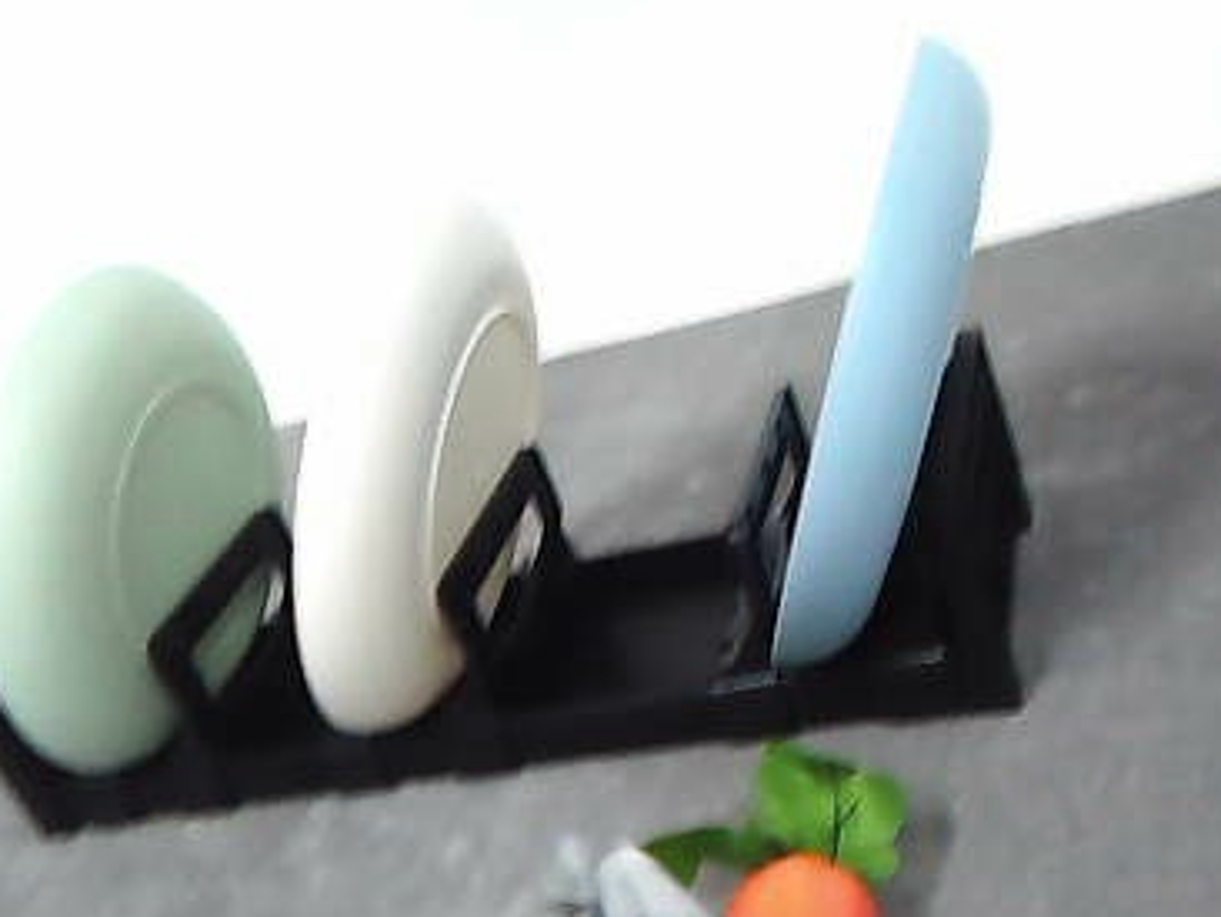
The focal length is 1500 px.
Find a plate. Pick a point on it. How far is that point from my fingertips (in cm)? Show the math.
Where the fingertips would meet: pixel (599, 891), depth ≈ 13.4 cm
Plate: pixel (131, 441), depth ≈ 55.2 cm
Ahead = object depth - fingertip depth = 55.2 - 13.4 = 41.8 cm
Right of the fingertips ≈ -17.2 cm
Down from the fingertips ≈ -8.5 cm
Total distance = sqrt(ahead^2 + right^2 + down^2) = sqrt(41.8^2 + (-17.2)^2 + (-8.5)^2) = 46.0 cm
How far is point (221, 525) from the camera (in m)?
0.62
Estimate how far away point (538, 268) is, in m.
0.85
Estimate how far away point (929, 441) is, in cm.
45.2
